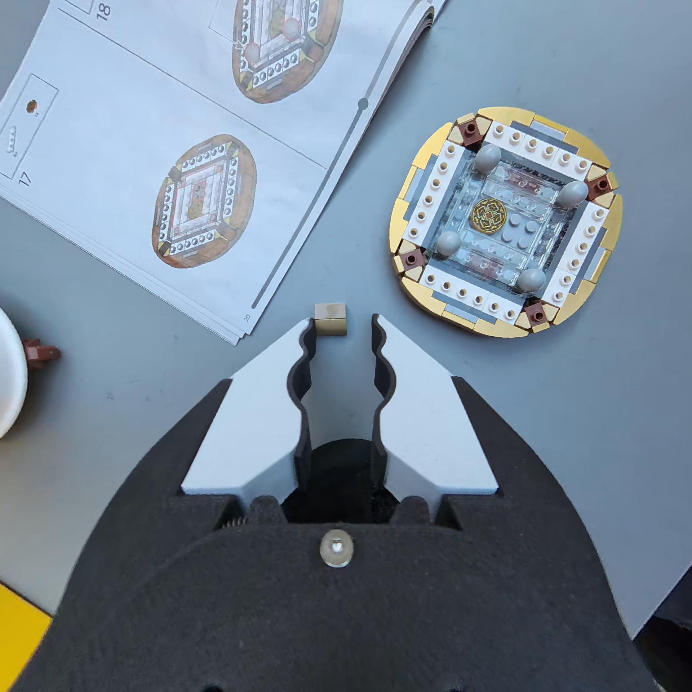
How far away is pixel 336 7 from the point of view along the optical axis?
133 millimetres

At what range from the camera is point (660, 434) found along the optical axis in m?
0.151

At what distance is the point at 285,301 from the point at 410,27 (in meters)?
0.137

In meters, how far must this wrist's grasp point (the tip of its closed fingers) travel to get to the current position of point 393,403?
0.076

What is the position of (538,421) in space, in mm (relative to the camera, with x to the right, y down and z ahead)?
(102, 40, 154)

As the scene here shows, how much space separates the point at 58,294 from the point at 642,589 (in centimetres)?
35.3

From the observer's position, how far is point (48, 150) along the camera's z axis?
6.15 inches

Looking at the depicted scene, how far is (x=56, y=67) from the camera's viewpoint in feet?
0.504

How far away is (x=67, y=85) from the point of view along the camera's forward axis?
154 millimetres

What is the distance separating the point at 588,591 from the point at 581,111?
0.664 ft

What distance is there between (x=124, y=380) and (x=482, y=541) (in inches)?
7.22

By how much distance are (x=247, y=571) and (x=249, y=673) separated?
12 millimetres

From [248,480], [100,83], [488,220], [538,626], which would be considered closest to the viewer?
[538,626]

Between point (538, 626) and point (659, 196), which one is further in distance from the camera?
point (659, 196)

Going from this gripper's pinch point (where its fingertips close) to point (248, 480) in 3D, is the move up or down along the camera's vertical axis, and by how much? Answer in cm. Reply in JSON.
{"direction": "down", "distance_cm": 4.4}

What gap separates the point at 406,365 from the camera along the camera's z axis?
100 millimetres

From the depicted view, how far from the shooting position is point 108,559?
0.172 feet

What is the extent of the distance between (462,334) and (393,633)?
13.3 cm

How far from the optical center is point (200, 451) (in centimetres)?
7.1

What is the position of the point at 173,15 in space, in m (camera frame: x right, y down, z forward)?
(-0.085, -0.163, 0.144)

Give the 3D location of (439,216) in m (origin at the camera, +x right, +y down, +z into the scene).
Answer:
(0.043, -0.060, 0.135)

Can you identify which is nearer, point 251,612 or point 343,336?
point 251,612

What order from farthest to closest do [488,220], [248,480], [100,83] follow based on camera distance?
[100,83] > [488,220] > [248,480]

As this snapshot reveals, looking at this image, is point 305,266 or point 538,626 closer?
point 538,626

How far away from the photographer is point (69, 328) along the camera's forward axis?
0.161 m

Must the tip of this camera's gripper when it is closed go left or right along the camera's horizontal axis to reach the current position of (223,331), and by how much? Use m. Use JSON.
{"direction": "left", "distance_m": 0.066}

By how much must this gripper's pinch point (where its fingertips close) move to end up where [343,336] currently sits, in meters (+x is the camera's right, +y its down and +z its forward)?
(-0.001, 0.009, 0.003)
